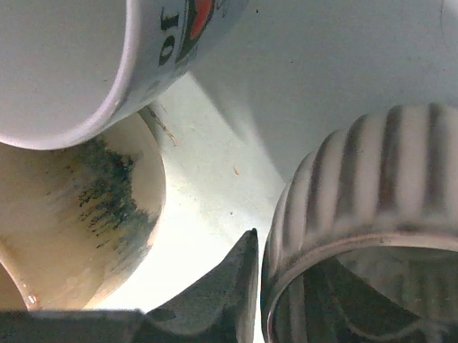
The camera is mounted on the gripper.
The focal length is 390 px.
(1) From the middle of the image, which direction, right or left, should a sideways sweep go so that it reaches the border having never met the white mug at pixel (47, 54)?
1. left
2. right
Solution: 2. right
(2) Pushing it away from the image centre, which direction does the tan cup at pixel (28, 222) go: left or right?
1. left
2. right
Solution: 1. left
